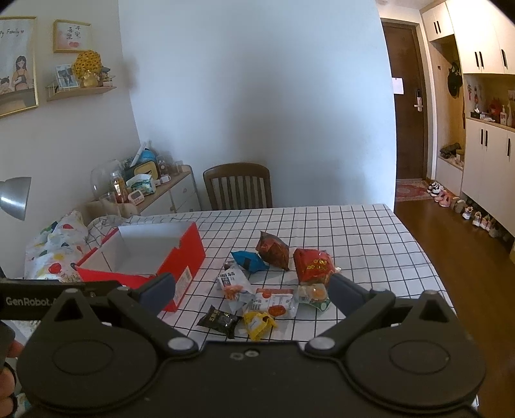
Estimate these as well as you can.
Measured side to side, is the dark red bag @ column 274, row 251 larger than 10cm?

No.

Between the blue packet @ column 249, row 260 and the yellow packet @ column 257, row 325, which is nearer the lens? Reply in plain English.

Looks like the yellow packet.

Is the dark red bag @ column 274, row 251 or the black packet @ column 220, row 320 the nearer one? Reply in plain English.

Going with the black packet.

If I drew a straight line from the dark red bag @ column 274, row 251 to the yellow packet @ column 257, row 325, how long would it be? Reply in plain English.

approx 18.9cm

